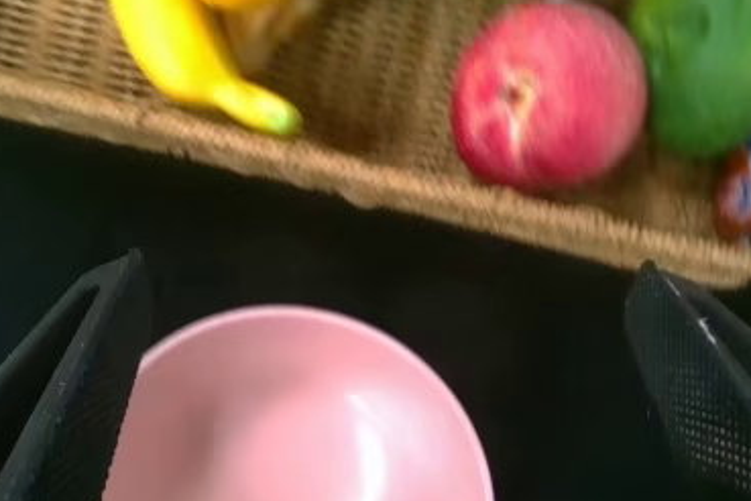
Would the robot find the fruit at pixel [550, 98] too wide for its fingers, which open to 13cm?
no
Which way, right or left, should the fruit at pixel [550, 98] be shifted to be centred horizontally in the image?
left
